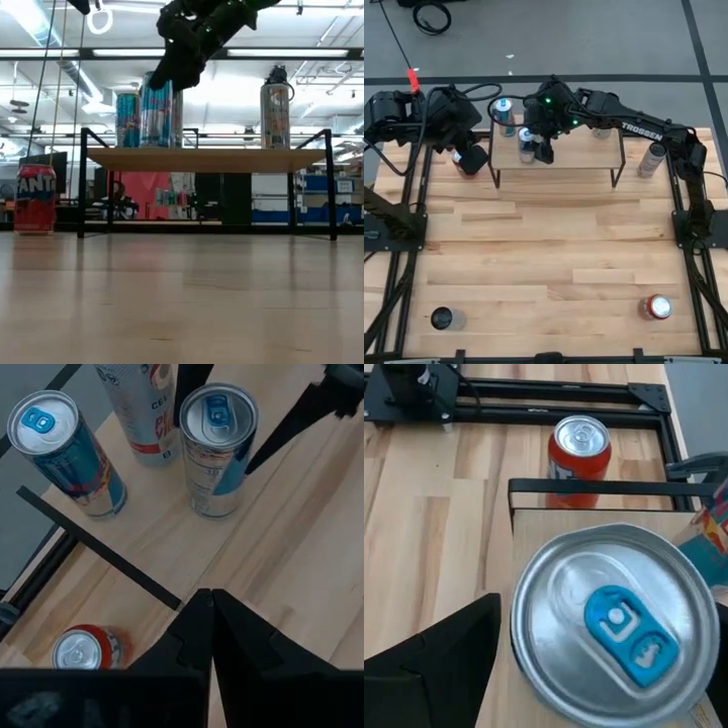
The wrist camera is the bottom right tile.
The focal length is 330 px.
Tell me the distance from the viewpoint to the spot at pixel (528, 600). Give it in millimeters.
about 84 millimeters
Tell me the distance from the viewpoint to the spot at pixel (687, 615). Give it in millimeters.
about 82 millimeters
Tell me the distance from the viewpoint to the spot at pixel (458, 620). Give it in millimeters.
about 83 millimeters
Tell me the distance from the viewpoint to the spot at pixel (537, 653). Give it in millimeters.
about 78 millimeters
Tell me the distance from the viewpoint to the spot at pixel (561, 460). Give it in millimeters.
about 319 millimeters
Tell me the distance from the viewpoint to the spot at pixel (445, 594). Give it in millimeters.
about 371 millimeters
